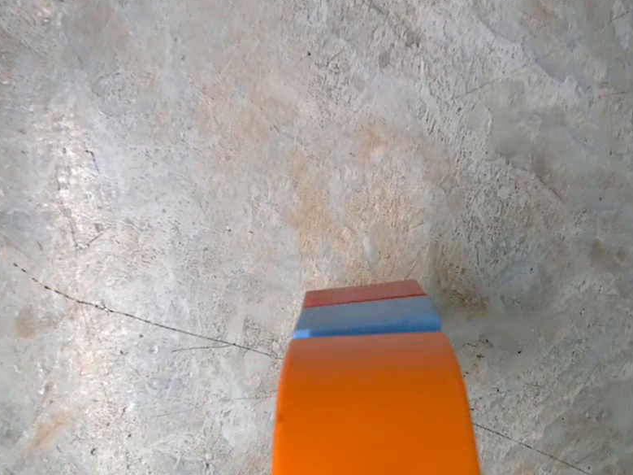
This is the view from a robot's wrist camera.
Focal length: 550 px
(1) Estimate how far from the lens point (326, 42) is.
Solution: 22.2 centimeters
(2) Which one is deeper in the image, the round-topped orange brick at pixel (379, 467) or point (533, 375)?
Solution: point (533, 375)
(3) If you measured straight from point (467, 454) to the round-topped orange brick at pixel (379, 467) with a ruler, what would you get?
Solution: 1.4 centimeters
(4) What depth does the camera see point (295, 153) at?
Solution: 22.6 centimeters
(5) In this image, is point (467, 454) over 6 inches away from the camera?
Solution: no
